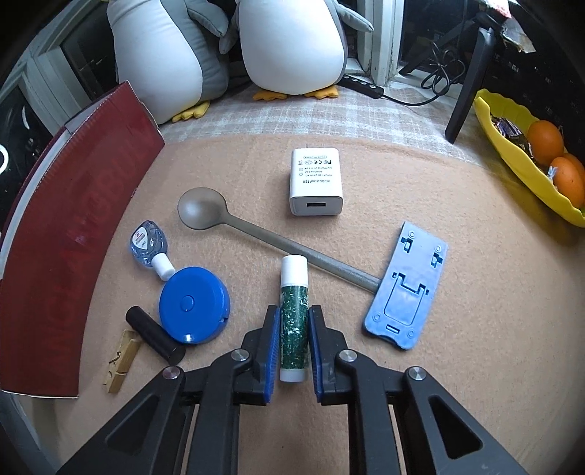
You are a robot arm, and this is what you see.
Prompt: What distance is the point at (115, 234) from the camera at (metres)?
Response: 0.176 metres

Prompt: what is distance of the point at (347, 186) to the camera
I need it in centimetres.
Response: 16.5 centimetres

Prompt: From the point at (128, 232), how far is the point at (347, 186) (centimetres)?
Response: 20.3 centimetres

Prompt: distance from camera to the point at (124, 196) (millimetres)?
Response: 182 millimetres

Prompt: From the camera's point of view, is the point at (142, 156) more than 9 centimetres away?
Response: Yes

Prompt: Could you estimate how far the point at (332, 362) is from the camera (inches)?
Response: 3.1 inches

